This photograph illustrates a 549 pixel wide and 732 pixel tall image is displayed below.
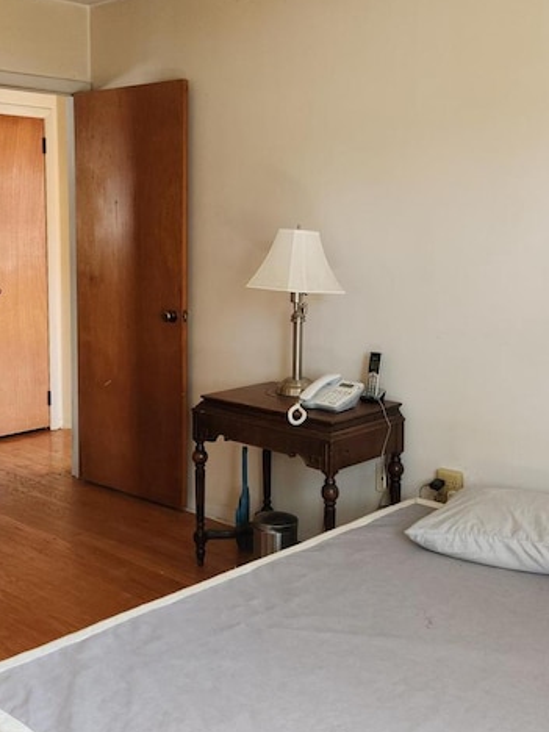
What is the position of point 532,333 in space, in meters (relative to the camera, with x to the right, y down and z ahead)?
(0.87, -0.11, 2.93)

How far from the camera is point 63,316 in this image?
578 cm

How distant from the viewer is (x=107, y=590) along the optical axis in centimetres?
329

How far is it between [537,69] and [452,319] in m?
0.90

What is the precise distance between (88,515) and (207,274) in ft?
4.33

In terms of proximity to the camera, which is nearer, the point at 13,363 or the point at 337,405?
the point at 337,405

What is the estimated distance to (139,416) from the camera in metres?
4.24

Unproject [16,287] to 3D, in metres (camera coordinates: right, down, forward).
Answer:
(-1.72, -0.53, 5.46)

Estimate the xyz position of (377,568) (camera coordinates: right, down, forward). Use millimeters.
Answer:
(288, 573, 2483)

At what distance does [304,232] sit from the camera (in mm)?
3214

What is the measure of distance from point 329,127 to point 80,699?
7.92 ft

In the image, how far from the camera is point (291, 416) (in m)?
3.07

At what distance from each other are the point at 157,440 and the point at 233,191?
4.27 feet

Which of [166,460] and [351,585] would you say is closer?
[351,585]

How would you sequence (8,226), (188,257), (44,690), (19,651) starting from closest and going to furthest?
1. (44,690)
2. (19,651)
3. (188,257)
4. (8,226)

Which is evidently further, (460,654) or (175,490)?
(175,490)

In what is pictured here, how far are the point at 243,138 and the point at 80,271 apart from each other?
4.09 feet

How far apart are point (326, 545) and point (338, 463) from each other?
17.0 inches

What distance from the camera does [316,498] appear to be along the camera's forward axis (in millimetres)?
3649

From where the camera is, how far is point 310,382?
3.51 metres

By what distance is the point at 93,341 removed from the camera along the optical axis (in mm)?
4409

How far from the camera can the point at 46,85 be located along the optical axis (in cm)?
415

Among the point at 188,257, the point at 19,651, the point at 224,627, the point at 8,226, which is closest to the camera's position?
the point at 224,627
